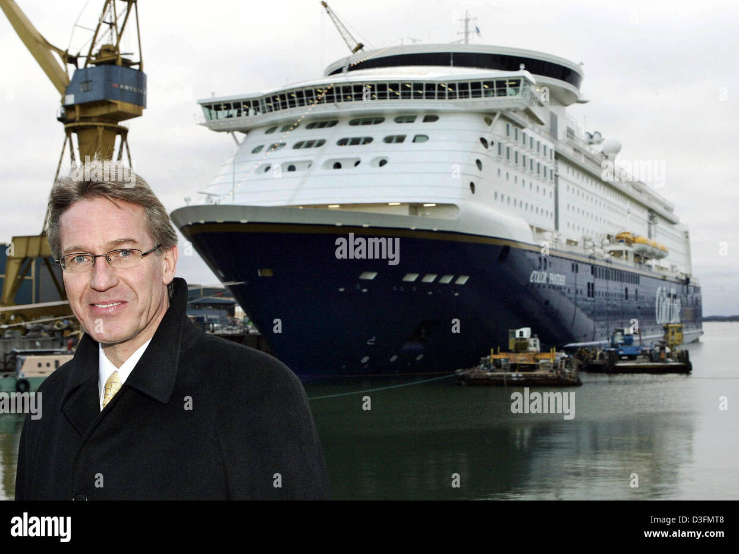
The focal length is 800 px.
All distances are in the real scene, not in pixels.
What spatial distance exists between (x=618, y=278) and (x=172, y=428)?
39.8 m

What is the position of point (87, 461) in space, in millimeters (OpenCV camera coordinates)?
(-791, 517, 2246)

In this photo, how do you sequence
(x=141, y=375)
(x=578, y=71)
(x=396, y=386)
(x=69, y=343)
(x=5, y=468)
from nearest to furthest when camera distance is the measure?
(x=141, y=375)
(x=5, y=468)
(x=396, y=386)
(x=69, y=343)
(x=578, y=71)

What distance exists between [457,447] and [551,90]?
25148 mm

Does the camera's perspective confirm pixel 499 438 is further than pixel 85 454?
Yes

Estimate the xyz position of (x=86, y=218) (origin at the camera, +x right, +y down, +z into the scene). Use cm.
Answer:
(-82, -17, 233)

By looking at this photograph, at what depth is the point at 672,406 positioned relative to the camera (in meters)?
23.6

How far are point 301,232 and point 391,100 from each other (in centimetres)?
706

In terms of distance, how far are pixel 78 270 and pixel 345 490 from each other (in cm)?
1102

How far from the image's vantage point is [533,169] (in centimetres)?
3033

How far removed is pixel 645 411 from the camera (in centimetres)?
2238

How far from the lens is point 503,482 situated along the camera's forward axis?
1364 cm

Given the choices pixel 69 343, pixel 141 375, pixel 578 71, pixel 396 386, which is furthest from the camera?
pixel 578 71

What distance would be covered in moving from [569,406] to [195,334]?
2183 cm

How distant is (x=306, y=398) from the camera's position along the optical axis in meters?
2.30

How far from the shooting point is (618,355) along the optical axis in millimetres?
34465

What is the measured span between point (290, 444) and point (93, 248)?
0.81 metres

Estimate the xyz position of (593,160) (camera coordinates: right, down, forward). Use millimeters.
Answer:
(11774, -6137, 42187)

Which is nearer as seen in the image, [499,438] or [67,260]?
[67,260]

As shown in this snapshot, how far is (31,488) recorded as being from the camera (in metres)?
2.50

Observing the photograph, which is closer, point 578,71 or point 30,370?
point 30,370

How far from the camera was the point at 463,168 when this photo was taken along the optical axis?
2473cm

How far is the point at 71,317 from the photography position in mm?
34685
